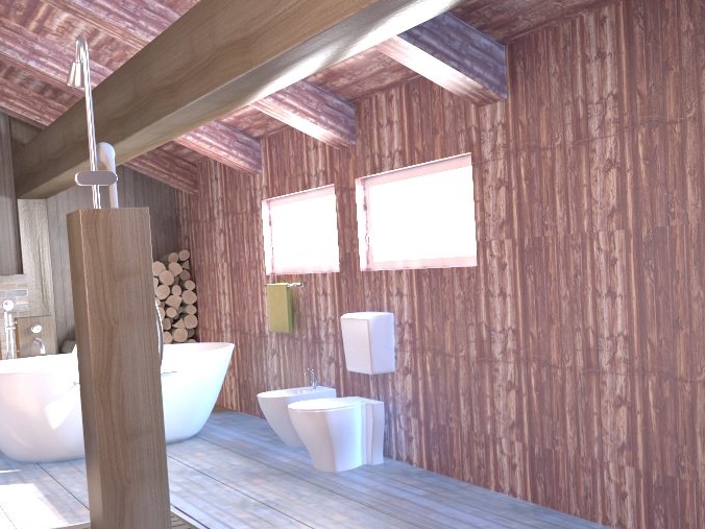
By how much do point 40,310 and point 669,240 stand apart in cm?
634

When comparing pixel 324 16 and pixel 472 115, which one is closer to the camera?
pixel 324 16

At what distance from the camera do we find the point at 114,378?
341 cm

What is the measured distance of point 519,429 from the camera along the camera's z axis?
4.52 metres

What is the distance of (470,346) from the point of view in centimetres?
485

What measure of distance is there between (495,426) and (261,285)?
3.10 m

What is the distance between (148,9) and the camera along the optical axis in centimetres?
525

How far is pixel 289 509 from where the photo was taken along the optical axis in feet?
15.1

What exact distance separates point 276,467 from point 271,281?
194 centimetres

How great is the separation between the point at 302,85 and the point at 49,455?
116 inches

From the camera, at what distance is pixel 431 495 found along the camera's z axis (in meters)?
4.73

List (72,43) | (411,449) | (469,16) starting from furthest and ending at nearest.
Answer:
(72,43)
(411,449)
(469,16)

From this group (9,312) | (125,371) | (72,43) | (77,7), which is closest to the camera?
(125,371)

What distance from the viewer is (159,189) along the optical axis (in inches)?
359

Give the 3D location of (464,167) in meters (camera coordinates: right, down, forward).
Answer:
(0.59, -0.51, 4.93)

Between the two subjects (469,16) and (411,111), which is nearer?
(469,16)

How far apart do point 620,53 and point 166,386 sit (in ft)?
12.7

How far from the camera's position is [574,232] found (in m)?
4.12

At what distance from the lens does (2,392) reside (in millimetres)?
5915

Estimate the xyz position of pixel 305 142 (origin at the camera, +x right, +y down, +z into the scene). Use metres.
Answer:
(-0.33, -0.85, 6.49)

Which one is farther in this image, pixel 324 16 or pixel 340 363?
pixel 340 363

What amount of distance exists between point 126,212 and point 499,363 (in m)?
2.10

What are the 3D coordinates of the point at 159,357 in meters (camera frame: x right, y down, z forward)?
(-0.74, 0.35, 3.49)
